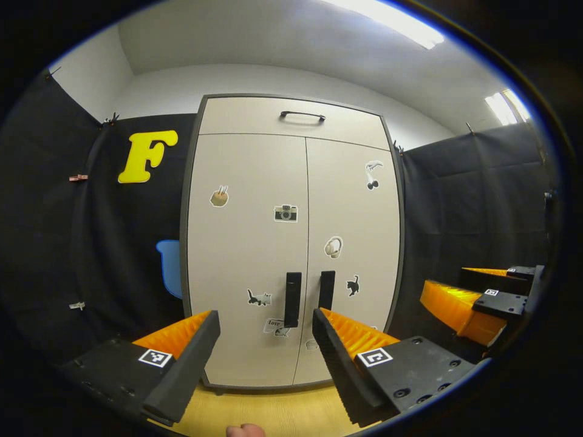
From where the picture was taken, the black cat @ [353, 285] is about 41.7 centimeters away.
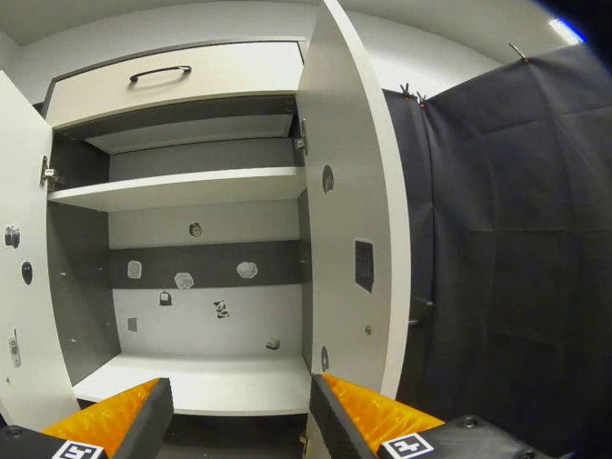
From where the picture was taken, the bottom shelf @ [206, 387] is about 48.1 centimeters away.
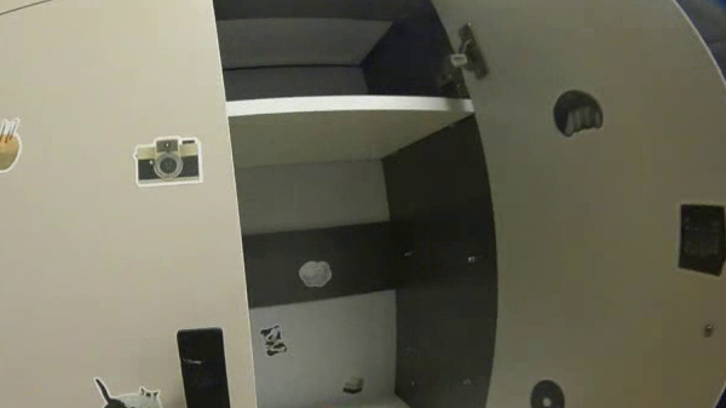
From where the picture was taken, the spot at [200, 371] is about 21.0 centimeters away.
